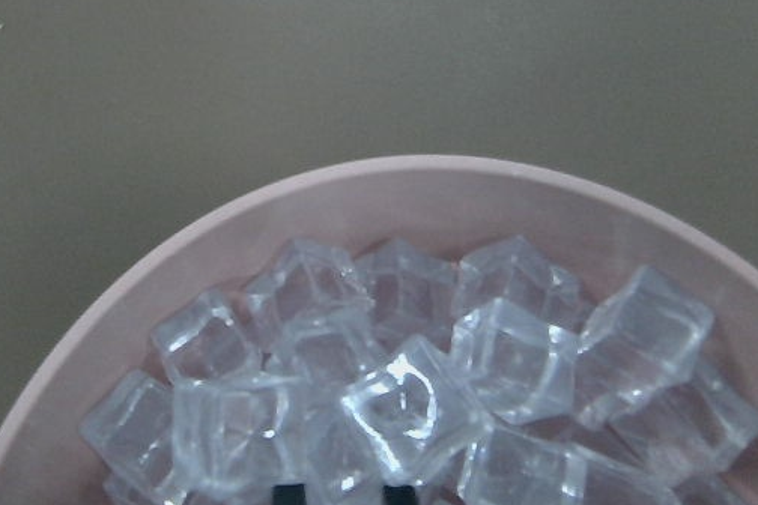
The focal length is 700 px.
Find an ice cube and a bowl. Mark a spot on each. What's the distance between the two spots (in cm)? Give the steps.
Ice cube: at (641, 340), depth ≈ 16.6 cm
Bowl: at (450, 205), depth ≈ 17.5 cm
Offset in the image plane ≈ 5.3 cm
Depth offset = 17.5 − 16.6 = 0.9 cm
Total distance = √(offset in the image plane² + depth offset²) = √(5.3² + 0.9²) = 5.4 cm
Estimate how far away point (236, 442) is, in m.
0.17
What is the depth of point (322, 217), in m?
0.18
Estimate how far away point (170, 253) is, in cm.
16.5
